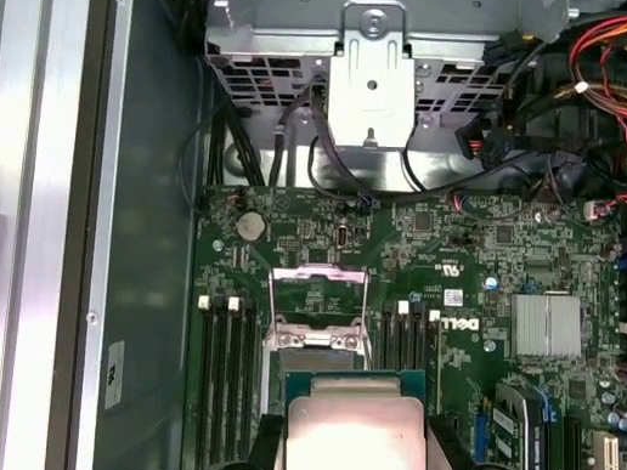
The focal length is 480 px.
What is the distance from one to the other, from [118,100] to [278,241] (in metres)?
0.165

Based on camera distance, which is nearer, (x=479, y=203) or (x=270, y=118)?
(x=479, y=203)

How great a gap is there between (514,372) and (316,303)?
0.481ft

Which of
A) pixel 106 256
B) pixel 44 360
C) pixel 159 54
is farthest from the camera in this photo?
pixel 44 360

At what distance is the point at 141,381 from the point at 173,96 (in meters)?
0.166

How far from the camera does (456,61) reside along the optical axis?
0.274m

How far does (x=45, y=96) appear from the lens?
388mm

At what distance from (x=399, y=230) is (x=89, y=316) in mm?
215

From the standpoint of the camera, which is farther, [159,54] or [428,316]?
[428,316]

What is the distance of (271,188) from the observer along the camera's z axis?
13.83 inches

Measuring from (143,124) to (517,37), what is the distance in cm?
20.3

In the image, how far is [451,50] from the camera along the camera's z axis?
27.2cm

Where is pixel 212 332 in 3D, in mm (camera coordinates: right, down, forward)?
(-71, 68, 340)

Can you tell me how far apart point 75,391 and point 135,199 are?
0.295 ft

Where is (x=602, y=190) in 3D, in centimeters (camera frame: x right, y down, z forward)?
(20.9, -3.2, 33.8)

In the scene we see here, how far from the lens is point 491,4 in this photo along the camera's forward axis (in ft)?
0.887

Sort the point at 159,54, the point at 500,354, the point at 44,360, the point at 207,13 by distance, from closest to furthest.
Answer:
the point at 159,54, the point at 207,13, the point at 500,354, the point at 44,360

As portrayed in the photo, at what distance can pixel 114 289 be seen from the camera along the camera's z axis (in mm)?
224

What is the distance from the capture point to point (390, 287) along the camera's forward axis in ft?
1.115

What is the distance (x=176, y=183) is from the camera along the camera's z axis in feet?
1.009

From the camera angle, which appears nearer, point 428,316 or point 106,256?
point 106,256

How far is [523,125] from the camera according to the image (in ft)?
0.883

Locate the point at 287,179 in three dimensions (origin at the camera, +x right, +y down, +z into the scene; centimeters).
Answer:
(-2.0, -4.2, 36.6)
